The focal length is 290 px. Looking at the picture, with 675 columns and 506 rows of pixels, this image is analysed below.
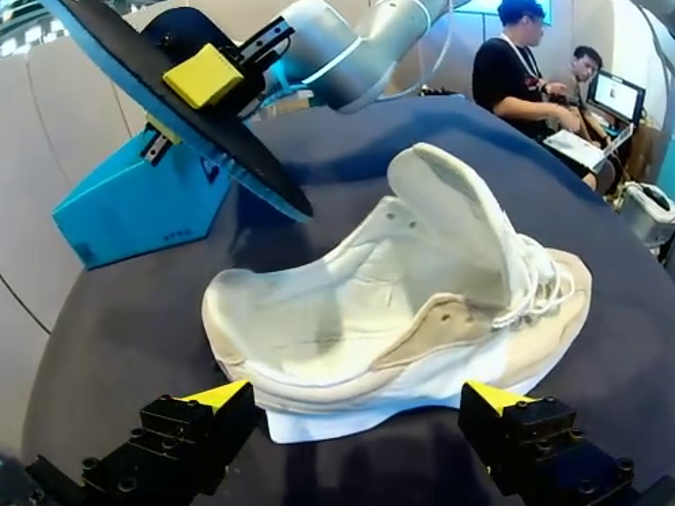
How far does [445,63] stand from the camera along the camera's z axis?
1689mm

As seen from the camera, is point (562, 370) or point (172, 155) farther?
point (172, 155)

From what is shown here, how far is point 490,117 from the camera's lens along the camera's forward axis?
641 millimetres

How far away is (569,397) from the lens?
5.91 inches

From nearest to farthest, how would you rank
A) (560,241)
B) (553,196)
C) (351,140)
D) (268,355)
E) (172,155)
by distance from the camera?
1. (268,355)
2. (560,241)
3. (172,155)
4. (553,196)
5. (351,140)

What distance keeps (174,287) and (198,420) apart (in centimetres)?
30.6

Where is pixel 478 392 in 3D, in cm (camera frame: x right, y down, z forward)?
(5.0, 5.0, 8.6)

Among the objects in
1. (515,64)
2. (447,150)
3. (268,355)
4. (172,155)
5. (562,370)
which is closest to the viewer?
(268,355)

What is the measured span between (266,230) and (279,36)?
0.832ft

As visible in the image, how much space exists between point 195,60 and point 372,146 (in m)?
0.475

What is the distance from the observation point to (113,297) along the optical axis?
0.327 m

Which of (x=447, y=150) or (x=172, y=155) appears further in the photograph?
(x=447, y=150)

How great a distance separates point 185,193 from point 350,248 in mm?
280

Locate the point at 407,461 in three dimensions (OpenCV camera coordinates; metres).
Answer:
(0.045, 0.139, 0.151)

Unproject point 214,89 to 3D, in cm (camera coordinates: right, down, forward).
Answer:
(-5.3, -7.0, 10.0)

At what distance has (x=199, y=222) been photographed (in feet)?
1.224

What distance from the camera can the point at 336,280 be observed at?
0.178m

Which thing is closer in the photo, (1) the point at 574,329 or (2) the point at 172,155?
(1) the point at 574,329

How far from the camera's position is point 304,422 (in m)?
0.159

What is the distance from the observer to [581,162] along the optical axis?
0.787 m

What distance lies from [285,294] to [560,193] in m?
0.440

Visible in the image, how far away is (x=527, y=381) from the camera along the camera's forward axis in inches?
5.98

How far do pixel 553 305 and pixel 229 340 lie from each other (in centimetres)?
19.2
